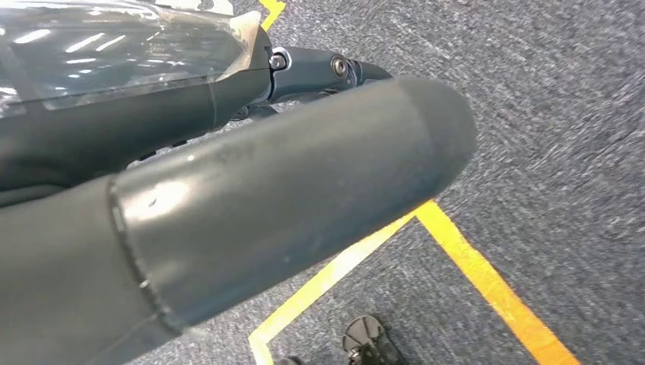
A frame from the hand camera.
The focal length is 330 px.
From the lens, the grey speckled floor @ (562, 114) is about 220 mm away.
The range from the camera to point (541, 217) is 218 mm.
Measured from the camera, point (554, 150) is 219 mm away.
